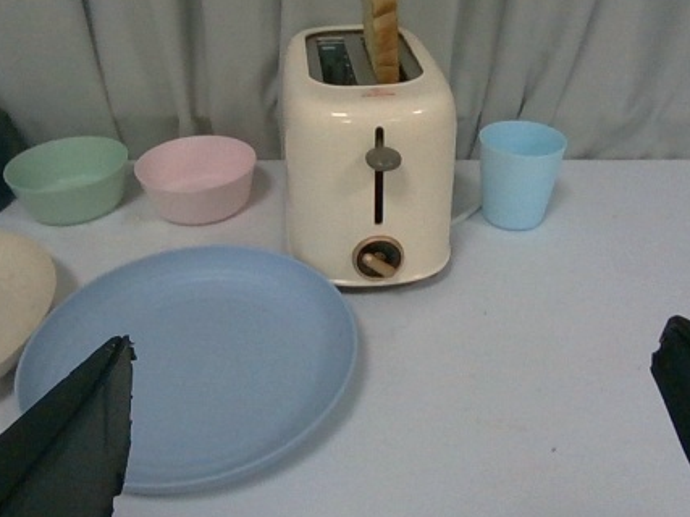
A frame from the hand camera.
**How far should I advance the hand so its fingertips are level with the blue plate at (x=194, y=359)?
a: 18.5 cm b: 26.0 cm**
b

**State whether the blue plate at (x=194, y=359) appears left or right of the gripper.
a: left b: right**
a

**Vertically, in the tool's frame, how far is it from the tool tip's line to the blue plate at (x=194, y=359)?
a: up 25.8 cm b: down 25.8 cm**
b

